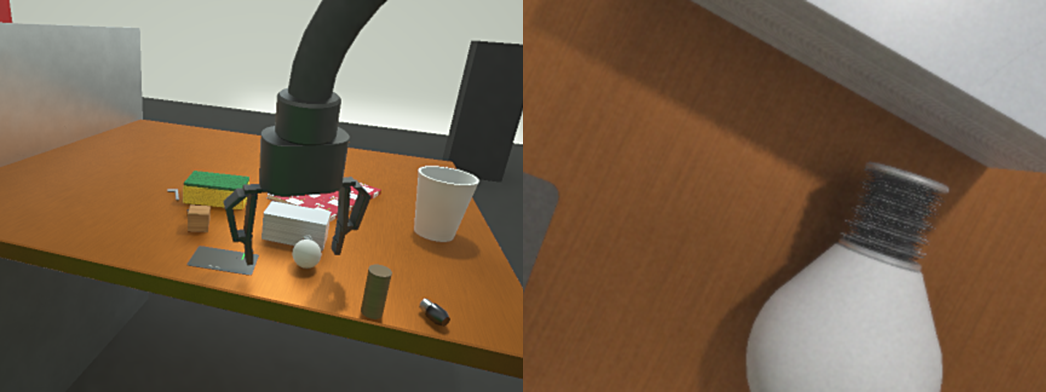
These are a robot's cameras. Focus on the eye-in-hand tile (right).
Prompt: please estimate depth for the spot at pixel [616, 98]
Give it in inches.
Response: Approximately 5 inches

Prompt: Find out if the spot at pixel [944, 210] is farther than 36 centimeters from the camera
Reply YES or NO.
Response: NO

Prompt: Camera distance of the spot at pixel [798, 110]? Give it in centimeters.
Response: Approximately 14 centimeters

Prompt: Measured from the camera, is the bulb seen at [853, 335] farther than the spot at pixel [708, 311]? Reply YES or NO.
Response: NO

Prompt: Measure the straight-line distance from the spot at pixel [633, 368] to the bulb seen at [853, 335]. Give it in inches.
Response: Approximately 2 inches

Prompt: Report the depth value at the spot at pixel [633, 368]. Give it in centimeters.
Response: Approximately 14 centimeters

